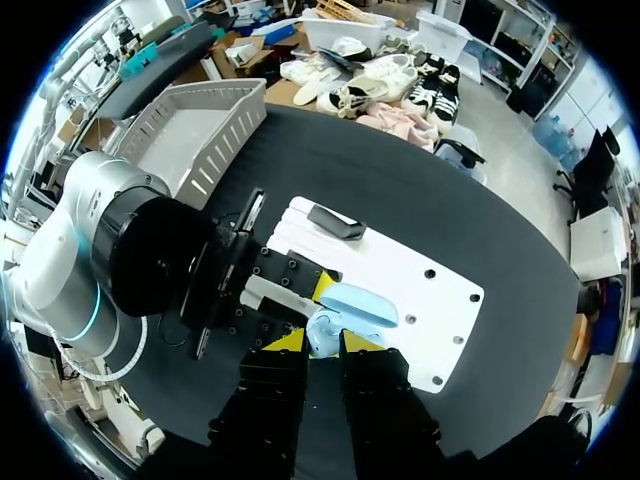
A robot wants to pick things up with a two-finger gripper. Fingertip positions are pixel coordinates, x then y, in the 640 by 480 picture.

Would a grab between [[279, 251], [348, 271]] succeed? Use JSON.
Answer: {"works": false, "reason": "misses"}

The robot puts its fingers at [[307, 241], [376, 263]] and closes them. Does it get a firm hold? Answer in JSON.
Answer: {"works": false, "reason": "misses"}

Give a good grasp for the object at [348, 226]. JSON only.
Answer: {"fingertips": [[327, 243], [343, 214]]}

